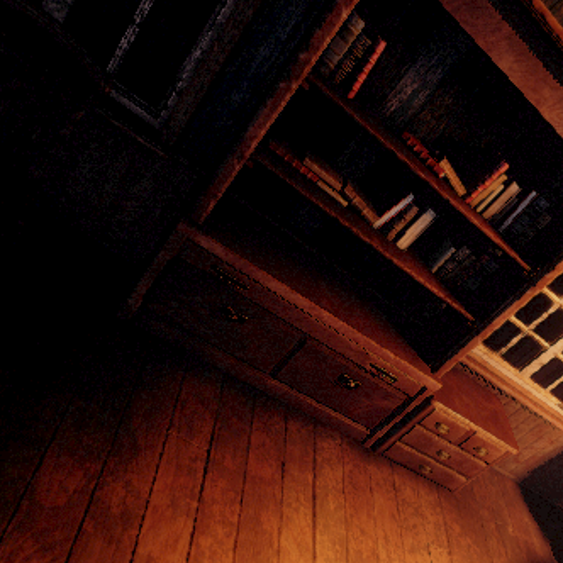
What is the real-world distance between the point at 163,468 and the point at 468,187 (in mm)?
2404

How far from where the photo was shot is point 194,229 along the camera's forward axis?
123 inches

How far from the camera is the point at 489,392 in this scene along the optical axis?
4.35m

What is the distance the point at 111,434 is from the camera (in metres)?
2.80

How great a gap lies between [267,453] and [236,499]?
1.45ft

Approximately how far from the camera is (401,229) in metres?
3.53

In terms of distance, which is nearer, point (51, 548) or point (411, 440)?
point (51, 548)

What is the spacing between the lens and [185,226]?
3106 mm

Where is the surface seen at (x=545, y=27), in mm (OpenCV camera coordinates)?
(1193, -1129, 2452)

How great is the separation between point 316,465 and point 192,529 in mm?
1078

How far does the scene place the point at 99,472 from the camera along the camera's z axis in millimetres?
2607

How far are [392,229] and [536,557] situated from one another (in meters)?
3.22

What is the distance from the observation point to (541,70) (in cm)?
271

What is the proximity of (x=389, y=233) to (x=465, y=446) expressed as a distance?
177 centimetres

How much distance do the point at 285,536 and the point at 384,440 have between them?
127 centimetres

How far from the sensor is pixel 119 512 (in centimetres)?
250

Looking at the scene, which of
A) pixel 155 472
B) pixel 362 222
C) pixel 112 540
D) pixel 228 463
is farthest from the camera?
pixel 362 222

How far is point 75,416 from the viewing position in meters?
2.77

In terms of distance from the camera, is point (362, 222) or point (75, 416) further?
point (362, 222)

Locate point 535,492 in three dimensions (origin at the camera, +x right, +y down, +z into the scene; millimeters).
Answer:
(2626, 2194, 5065)

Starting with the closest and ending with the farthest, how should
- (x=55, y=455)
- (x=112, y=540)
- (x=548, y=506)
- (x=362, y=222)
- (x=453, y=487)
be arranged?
(x=112, y=540)
(x=55, y=455)
(x=362, y=222)
(x=453, y=487)
(x=548, y=506)

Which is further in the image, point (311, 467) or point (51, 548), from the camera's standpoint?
point (311, 467)

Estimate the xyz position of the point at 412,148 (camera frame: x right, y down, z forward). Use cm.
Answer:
(78, -76, 323)
